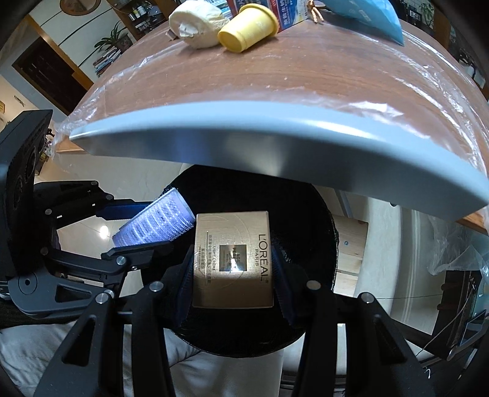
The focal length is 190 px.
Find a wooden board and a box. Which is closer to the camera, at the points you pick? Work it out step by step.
Wooden board: at (352, 231), depth: about 36.9 cm
Box: at (231, 258), depth: about 10.2 cm
Depths: 10.2 < 36.9
Closer to the camera: box
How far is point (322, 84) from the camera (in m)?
0.079
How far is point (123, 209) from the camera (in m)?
0.146
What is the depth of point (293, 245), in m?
0.173
